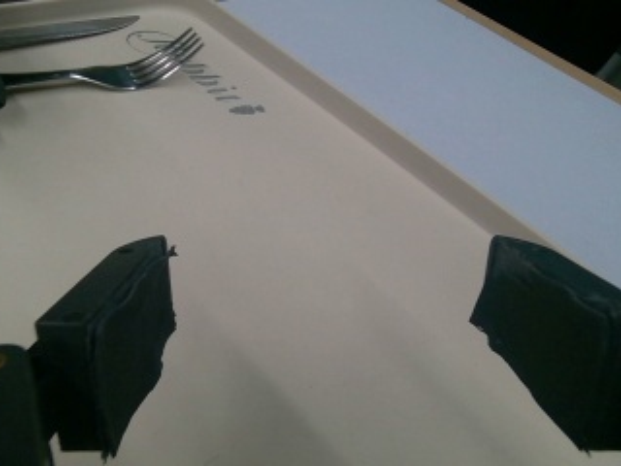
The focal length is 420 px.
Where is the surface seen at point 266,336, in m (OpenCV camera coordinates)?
(-0.016, 0.037, 0.148)

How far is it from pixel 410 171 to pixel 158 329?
0.18m

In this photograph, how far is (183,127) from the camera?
20.8cm

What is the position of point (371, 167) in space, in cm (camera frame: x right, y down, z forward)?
(3.2, -3.4, 22.4)

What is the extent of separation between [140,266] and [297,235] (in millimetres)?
107

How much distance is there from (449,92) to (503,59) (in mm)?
105

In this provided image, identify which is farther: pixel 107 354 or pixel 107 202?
pixel 107 202

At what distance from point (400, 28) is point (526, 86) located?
4.46 inches

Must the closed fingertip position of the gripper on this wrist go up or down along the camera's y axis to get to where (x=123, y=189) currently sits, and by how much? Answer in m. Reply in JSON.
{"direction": "up", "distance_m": 0.025}

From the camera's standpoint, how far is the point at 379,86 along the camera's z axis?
288 millimetres

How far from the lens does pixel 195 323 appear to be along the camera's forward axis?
5.67 inches

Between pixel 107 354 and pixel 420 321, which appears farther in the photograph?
pixel 420 321

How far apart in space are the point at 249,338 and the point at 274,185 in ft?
0.26

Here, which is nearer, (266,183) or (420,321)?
(420,321)

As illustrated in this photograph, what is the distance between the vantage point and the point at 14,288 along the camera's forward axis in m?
0.14

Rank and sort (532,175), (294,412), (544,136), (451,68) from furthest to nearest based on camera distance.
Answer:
(451,68) > (544,136) > (532,175) > (294,412)

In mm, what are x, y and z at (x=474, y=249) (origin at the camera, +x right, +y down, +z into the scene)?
(78, 8, 204)

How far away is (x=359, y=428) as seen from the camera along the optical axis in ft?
0.45

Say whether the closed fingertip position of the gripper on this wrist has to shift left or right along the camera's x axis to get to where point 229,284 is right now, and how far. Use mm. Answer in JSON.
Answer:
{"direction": "left", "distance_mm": 33}

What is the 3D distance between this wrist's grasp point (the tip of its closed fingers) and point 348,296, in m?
0.06

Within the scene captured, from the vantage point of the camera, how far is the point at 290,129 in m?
0.23

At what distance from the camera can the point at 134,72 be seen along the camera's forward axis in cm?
22.6

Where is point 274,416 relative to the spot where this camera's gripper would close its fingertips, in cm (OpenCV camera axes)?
(-1.4, 5.1, 1.9)

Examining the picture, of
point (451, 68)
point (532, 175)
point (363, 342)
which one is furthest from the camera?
point (451, 68)

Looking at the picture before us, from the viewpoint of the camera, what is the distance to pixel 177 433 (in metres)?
0.12

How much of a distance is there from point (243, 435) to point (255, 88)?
0.618ft

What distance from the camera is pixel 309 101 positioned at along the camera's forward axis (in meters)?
0.25
